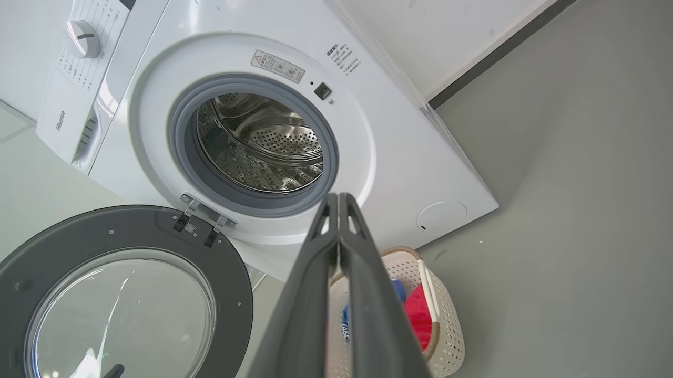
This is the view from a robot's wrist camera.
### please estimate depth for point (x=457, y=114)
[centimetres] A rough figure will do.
92 centimetres.

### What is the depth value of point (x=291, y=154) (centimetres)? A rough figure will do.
97 centimetres.

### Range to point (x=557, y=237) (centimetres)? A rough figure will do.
48 centimetres.

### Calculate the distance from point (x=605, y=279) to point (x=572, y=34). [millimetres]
726 millimetres.

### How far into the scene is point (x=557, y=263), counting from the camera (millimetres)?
461 millimetres.

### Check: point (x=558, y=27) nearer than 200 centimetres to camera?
Yes.

